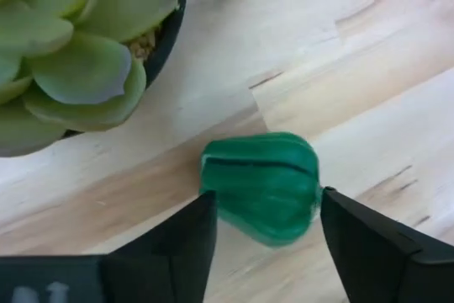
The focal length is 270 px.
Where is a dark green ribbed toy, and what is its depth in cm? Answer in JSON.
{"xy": [259, 172], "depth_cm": 11.4}
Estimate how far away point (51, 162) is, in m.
0.12
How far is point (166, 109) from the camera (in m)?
0.13
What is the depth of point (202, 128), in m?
0.14
